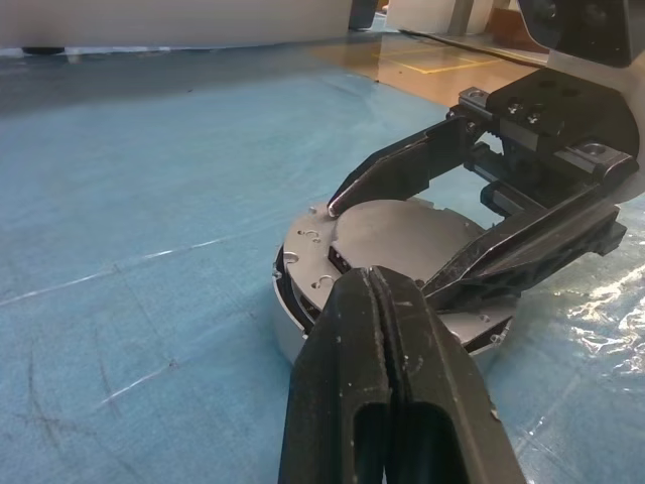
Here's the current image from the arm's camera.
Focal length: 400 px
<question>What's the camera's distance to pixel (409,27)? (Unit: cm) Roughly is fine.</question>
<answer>about 89 cm</answer>
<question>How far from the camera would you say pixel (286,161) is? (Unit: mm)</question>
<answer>about 307 mm</answer>
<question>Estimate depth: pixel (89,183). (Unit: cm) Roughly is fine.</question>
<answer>about 26 cm</answer>
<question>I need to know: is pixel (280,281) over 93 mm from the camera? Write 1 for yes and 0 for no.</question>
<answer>1</answer>
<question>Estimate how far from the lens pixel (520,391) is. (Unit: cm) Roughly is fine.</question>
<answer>about 16 cm</answer>
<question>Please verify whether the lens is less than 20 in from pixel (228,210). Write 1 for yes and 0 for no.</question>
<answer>1</answer>
